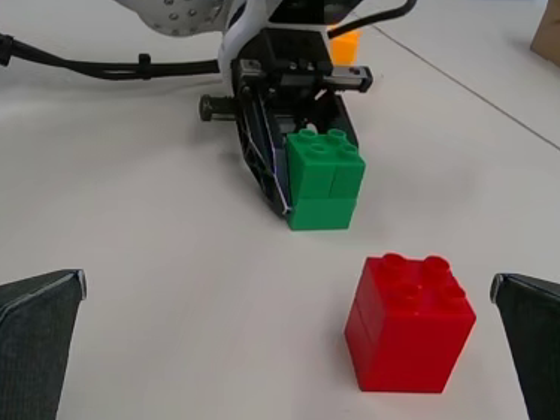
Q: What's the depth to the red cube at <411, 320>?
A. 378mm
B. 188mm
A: B.
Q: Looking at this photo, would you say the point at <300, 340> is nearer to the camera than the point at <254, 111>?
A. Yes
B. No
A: A.
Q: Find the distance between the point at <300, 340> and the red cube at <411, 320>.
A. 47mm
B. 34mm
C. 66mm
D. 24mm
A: A.
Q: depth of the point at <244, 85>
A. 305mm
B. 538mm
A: A.
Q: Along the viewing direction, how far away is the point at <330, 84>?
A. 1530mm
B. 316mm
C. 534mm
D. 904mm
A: B.
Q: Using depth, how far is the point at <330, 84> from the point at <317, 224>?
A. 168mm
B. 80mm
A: B.
